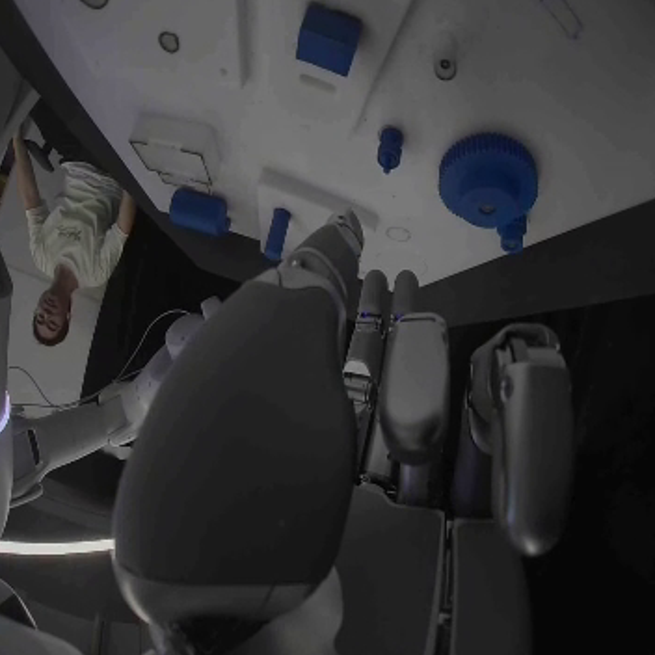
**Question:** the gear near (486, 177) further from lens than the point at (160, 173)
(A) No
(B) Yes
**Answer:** A

